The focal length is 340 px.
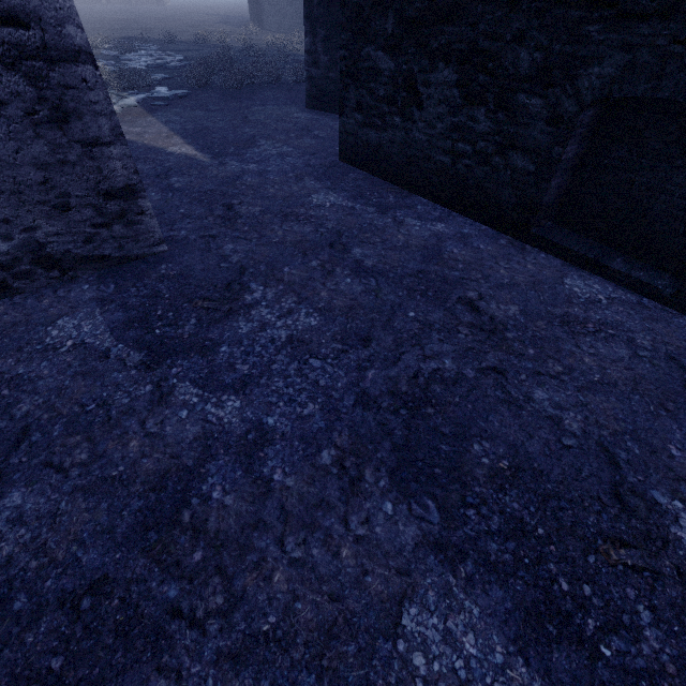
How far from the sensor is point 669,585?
1672 mm

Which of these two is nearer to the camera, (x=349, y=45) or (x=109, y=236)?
(x=109, y=236)

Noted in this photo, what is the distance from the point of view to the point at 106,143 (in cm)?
289

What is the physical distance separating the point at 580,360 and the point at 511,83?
278 cm

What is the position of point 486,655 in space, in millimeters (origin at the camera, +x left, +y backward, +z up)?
(-618, -1480, -1349)

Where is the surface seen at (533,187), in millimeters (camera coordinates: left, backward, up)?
(-2023, -3646, 1658)

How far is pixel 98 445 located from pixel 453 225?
13.7ft

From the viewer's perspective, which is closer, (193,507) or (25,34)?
(193,507)

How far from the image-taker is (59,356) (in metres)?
2.63

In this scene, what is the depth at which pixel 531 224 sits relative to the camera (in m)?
3.84

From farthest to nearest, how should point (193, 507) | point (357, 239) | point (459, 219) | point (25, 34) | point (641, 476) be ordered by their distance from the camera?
point (459, 219), point (357, 239), point (25, 34), point (641, 476), point (193, 507)

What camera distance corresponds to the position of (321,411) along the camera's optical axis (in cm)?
233

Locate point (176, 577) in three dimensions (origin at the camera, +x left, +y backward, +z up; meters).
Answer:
(0.80, -1.66, -1.13)

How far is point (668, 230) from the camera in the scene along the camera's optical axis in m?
3.23

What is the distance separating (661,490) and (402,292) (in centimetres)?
227

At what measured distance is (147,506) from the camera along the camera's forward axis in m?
1.88

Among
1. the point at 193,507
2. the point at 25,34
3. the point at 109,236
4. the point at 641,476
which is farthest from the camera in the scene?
the point at 109,236

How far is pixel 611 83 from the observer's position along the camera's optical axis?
2.82m

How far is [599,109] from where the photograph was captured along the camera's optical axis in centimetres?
320

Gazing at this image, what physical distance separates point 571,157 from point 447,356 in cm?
256

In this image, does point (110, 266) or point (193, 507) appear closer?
point (193, 507)

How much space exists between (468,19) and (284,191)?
2.77 meters

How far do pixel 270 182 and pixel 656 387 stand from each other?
5063 millimetres
